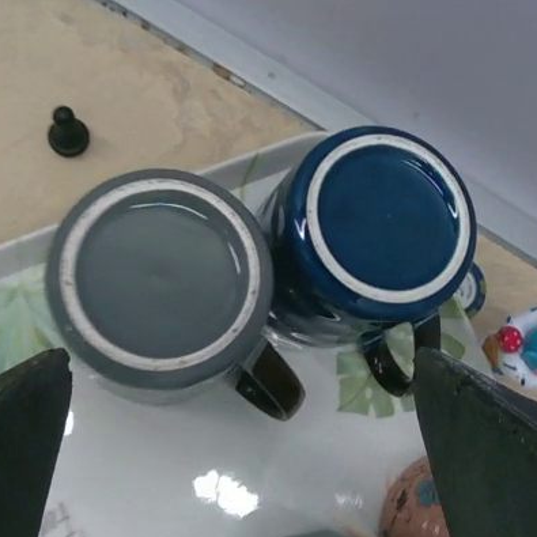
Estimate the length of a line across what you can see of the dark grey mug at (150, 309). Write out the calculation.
True span ≈ 7.7 cm
Endpoints: (62, 331), (272, 280)
Apparent span = sqrt((272 - 62)^2 + (331 - 280)^2) = 216 px
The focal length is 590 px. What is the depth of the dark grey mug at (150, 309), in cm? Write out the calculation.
Distance = focal length * true span / apparent span = 590 * 7.7 / 216 = 21.0 cm
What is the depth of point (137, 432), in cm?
28.4
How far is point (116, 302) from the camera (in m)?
0.21
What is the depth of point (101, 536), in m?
0.27
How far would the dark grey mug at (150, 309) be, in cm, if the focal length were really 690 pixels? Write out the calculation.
Distance = focal length * true span / apparent span = 690 * 7.7 / 216 = 24.6 cm
